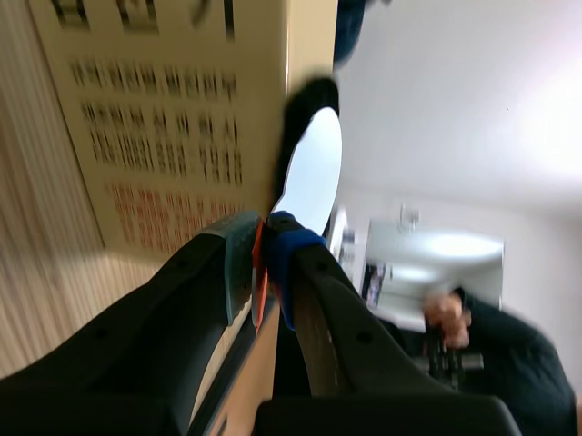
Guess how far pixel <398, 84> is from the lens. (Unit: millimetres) 1502 mm.
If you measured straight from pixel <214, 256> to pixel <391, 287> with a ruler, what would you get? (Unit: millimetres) 3333 mm.
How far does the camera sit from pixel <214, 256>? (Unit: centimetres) 8.9 cm.
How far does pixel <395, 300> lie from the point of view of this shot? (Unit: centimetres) 321.9 cm.
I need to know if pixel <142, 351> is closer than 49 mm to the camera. No.
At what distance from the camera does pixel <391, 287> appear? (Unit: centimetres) 323.8 cm.
